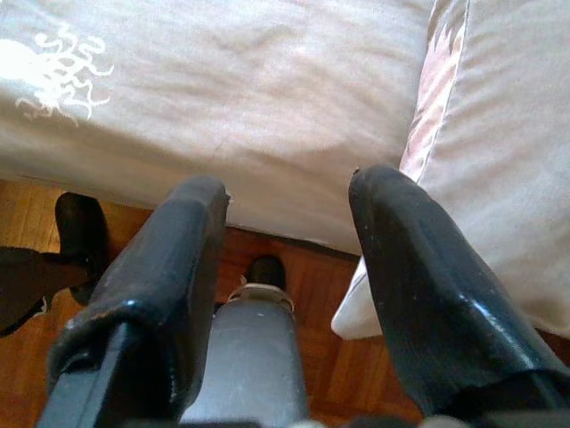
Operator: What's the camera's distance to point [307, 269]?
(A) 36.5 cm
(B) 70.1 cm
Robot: B
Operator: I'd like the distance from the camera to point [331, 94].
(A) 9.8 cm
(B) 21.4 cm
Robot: B
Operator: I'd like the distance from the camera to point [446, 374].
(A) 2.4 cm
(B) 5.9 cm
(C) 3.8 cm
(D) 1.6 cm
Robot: B
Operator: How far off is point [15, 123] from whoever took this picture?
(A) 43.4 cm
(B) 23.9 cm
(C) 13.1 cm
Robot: B
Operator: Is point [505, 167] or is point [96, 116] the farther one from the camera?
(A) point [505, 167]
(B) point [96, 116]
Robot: B
